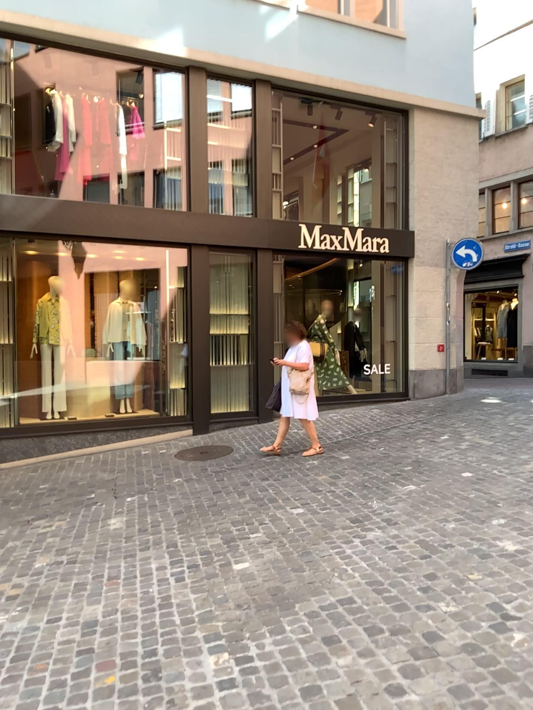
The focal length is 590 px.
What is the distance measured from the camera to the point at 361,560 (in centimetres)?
357

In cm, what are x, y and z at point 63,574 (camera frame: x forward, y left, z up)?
(386, 133, -144)

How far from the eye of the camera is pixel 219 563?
3799 millimetres

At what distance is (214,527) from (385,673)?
233cm

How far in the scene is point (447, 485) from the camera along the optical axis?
16.1ft

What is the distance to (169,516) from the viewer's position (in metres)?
4.95

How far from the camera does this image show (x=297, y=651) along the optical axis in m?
2.62

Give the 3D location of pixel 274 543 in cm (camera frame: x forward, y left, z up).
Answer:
(403, -5, -130)

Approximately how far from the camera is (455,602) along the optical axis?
9.55 feet

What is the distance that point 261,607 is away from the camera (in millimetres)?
3102

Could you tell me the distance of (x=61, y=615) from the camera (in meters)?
3.24

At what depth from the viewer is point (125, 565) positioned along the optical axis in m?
3.91

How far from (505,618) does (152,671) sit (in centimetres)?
160

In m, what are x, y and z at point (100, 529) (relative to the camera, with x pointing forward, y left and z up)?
(4.73, 1.34, -1.42)
